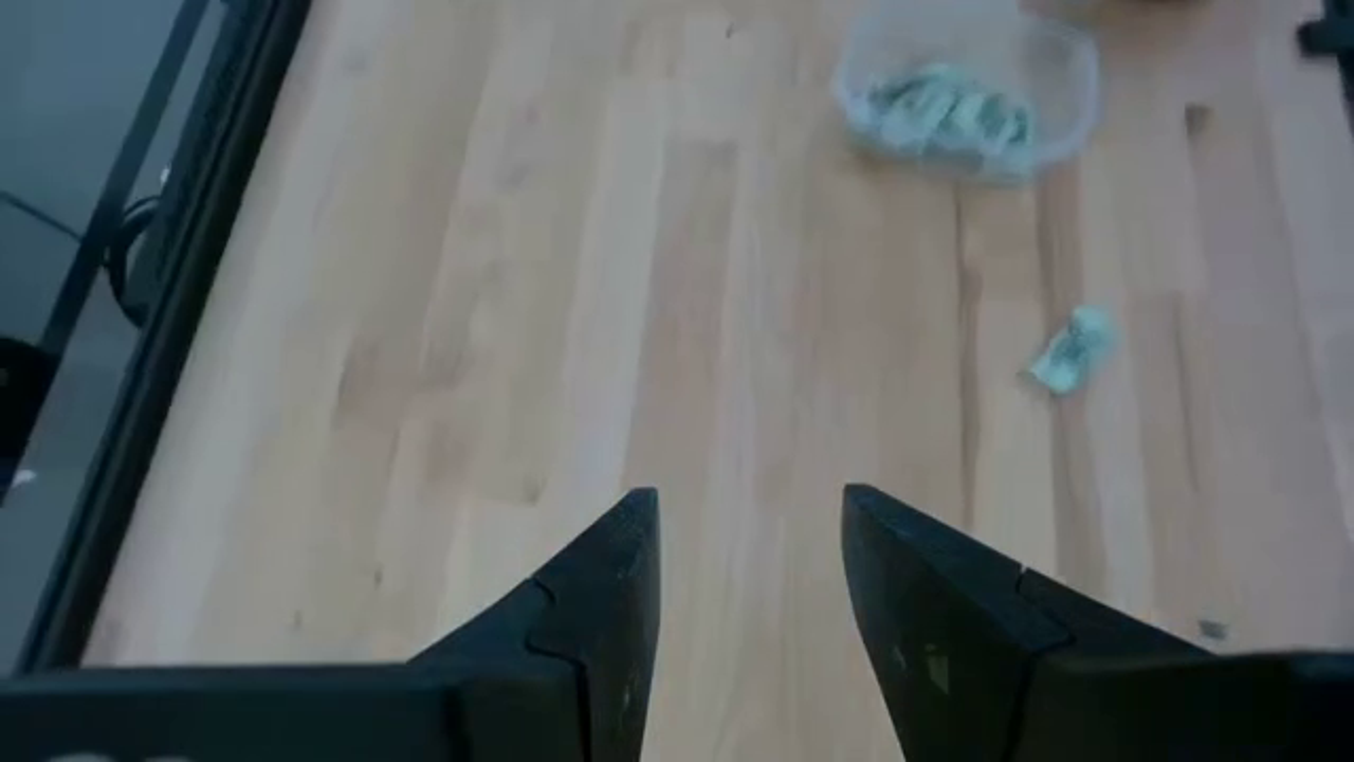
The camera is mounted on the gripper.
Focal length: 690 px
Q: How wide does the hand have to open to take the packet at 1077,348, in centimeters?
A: 2.7 cm
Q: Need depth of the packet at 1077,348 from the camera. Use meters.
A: 0.378 m
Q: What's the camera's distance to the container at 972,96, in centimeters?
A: 41.9 cm
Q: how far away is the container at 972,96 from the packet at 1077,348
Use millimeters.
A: 168 mm
